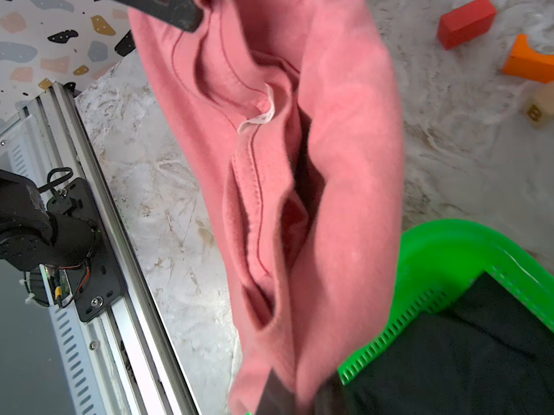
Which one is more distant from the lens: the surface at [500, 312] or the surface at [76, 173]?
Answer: the surface at [76, 173]
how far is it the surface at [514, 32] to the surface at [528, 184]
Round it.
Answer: roughly 19 centimeters
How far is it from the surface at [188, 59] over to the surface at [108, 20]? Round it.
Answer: roughly 51 centimeters
